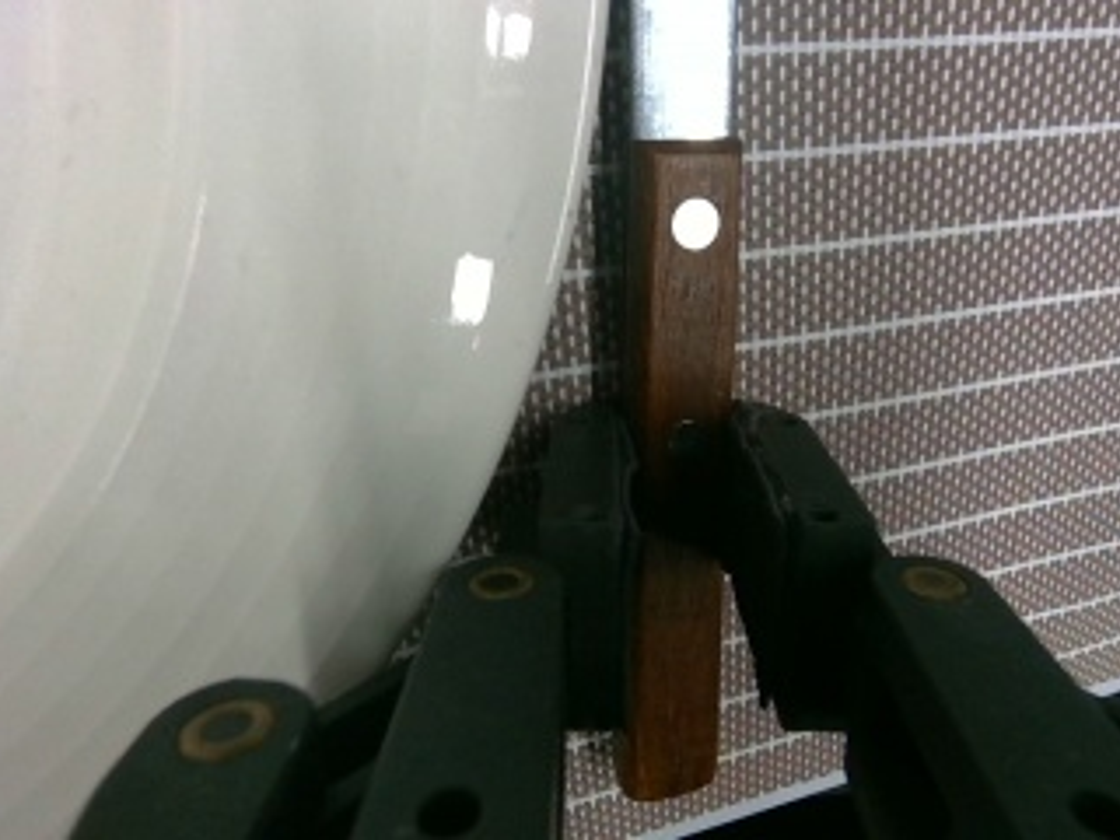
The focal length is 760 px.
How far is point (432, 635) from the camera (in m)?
0.062
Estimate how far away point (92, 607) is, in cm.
6.2
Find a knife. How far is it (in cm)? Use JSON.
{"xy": [680, 43], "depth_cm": 7.6}
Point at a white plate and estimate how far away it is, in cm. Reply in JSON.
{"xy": [222, 201], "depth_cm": 5.7}
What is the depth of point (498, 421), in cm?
6.2
